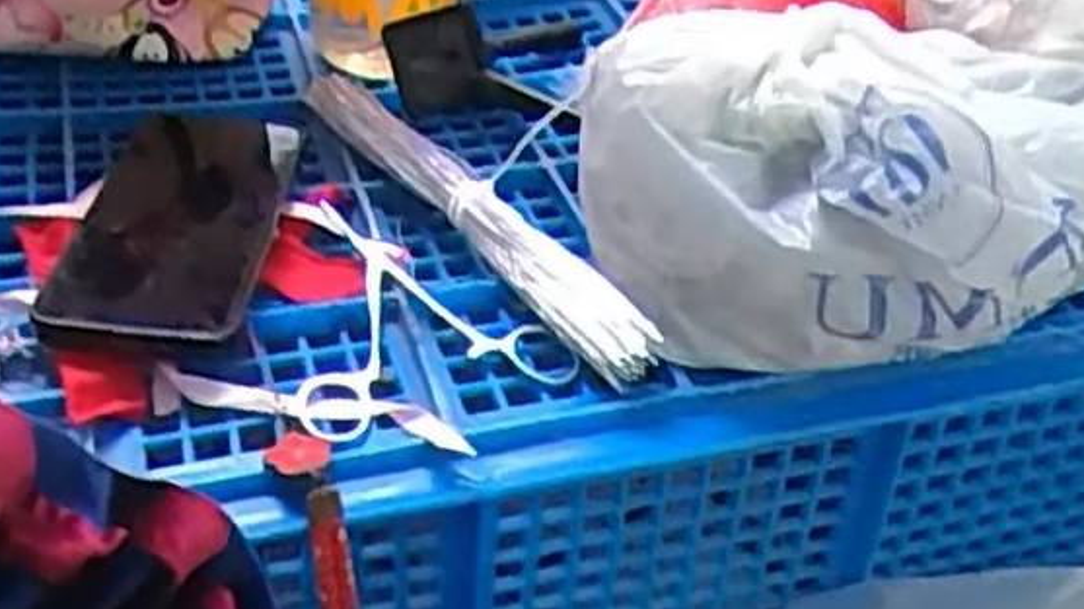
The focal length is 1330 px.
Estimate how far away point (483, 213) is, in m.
0.571
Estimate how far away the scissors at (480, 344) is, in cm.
54.6
